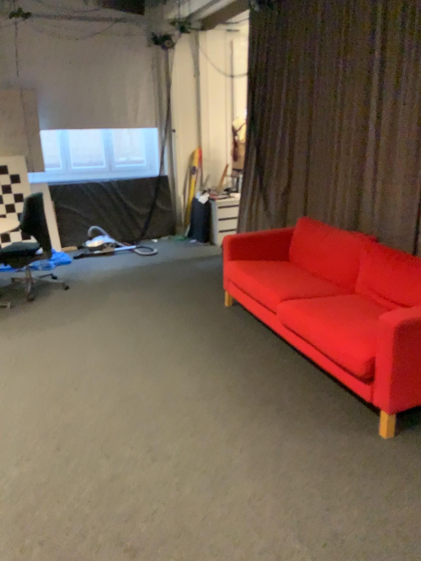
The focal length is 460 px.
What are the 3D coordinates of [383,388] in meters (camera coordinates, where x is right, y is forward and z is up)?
(0.83, 2.19, -0.54)

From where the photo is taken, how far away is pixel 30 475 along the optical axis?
6.88 feet

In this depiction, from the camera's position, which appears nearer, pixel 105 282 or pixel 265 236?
pixel 265 236

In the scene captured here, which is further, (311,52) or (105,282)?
(105,282)

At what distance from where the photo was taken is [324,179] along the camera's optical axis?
4.23m

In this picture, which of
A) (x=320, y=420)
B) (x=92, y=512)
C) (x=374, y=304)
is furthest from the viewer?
(x=374, y=304)

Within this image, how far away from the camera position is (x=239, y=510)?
73.8 inches

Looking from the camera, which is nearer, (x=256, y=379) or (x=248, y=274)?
(x=256, y=379)

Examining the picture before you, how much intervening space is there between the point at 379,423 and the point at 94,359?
187 cm

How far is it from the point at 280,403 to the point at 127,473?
37.1 inches

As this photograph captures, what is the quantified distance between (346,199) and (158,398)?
2.41 m

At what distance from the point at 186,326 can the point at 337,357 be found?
1483 mm

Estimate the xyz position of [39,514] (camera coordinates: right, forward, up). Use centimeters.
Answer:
(-70, 188, -99)

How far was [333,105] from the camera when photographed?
156 inches

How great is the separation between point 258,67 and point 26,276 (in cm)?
324

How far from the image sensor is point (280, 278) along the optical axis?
3445mm

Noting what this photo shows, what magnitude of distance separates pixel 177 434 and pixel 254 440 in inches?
15.5

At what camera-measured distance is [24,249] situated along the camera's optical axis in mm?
4418

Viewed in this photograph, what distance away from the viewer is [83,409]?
2.59 meters

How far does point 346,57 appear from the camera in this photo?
12.2 feet

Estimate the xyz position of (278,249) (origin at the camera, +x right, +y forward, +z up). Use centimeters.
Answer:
(60, 401, 21)

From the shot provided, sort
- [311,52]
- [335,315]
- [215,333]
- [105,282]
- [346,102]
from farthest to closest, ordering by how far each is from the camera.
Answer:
[105,282]
[311,52]
[346,102]
[215,333]
[335,315]

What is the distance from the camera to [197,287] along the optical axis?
4.56 metres
